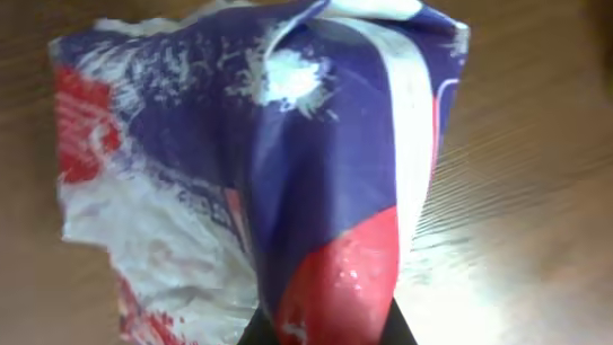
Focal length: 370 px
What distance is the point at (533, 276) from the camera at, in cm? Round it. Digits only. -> 29
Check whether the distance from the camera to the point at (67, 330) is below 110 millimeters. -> No.
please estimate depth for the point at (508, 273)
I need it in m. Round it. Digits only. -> 0.28
